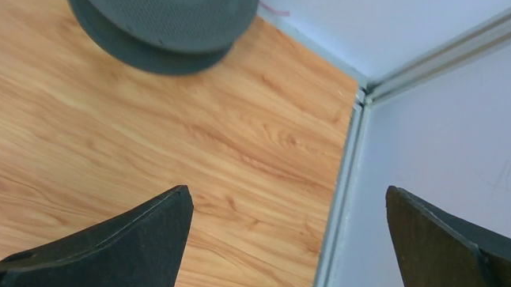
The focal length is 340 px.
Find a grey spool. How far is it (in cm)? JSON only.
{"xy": [168, 28], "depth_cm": 33.5}
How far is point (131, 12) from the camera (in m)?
0.318
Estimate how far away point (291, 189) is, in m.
0.453
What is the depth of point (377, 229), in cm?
47.7
